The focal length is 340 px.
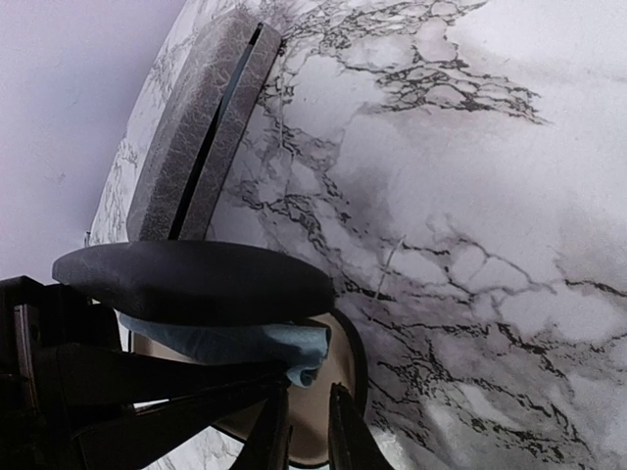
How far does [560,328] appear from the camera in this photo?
6.7 cm

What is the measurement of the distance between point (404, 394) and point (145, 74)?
600 mm

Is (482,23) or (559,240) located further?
(482,23)

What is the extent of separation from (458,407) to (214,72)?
0.187 metres

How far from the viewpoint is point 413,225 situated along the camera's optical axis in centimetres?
10.6

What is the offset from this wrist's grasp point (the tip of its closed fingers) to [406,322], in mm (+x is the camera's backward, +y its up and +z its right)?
(-7, 23, 31)

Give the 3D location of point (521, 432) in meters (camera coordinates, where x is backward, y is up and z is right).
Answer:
(-0.067, -0.054, 0.058)

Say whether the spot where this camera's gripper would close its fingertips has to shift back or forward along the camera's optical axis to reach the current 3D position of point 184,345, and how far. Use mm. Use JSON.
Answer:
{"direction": "forward", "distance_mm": 31}

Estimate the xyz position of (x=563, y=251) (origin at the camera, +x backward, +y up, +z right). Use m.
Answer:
(-0.071, -0.005, 0.068)

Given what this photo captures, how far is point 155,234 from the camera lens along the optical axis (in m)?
0.179

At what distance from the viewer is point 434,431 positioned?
3.34 inches

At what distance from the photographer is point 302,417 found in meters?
0.113

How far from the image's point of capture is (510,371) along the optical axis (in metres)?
0.074

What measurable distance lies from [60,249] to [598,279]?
75.8 cm

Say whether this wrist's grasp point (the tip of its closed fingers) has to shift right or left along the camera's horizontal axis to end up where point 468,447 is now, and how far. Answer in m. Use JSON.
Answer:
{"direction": "right", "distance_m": 0.046}

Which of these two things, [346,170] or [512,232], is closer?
[512,232]

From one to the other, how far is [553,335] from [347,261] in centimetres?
7.4

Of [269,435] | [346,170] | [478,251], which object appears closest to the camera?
[269,435]

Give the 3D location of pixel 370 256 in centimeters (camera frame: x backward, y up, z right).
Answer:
(-11.5, -0.8, 2.3)

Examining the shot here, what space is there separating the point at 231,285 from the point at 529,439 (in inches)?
3.48

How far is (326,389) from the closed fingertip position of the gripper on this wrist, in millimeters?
20

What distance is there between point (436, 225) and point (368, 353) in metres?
0.048

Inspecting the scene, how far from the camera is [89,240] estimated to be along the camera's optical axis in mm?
532

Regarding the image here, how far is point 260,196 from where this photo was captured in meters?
0.168

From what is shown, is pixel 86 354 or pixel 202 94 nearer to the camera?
pixel 86 354

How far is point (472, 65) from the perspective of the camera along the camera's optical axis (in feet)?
0.321

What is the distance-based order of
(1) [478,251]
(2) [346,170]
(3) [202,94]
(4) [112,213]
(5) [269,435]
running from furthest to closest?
(4) [112,213] → (3) [202,94] → (2) [346,170] → (1) [478,251] → (5) [269,435]
